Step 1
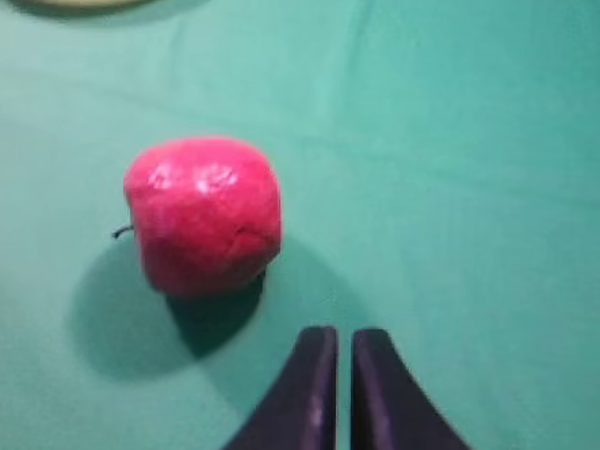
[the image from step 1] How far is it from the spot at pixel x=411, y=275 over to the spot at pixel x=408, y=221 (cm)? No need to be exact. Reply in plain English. Taking depth into account, the spot at pixel x=411, y=275 and the spot at pixel x=408, y=221 are 3 cm apart.
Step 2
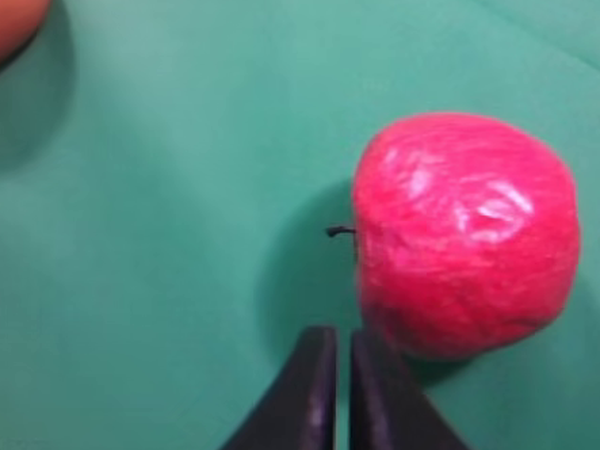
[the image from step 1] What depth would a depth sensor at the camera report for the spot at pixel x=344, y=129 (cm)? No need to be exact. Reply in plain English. The camera is separated from the spot at pixel x=344, y=129 by 39 cm.
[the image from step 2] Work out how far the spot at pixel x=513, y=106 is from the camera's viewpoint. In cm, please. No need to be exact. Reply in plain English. The distance between the camera and the spot at pixel x=513, y=106 comes out to 26 cm.
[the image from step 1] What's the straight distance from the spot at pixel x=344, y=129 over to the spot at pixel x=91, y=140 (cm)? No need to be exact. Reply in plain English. In the real scene, the spot at pixel x=344, y=129 and the spot at pixel x=91, y=140 are separated by 15 cm, point to point.
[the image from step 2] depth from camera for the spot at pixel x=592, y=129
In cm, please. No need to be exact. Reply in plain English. The spot at pixel x=592, y=129 sits 26 cm from the camera.
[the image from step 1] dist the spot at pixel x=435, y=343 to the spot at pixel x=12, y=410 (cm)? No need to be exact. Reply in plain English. A string stretched from the spot at pixel x=435, y=343 to the spot at pixel x=12, y=410 would measure 18 cm.
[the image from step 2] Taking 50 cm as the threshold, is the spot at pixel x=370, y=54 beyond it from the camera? nope
